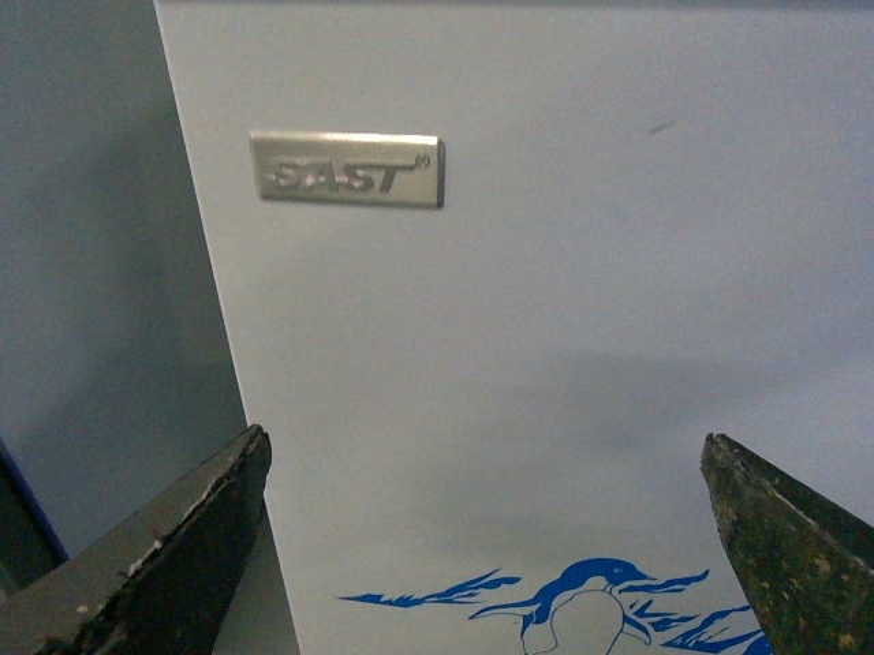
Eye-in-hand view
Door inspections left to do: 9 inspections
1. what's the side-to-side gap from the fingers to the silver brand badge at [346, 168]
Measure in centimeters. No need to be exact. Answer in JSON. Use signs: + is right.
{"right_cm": -4}
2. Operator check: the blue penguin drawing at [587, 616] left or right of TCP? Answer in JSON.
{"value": "right"}
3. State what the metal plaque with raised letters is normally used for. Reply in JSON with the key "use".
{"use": "showing the brand name of a product"}
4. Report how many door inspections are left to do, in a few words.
9 inspections left
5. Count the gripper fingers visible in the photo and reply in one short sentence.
There are two gripper fingers visible.
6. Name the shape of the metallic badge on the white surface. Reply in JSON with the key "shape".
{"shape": "rectangle"}
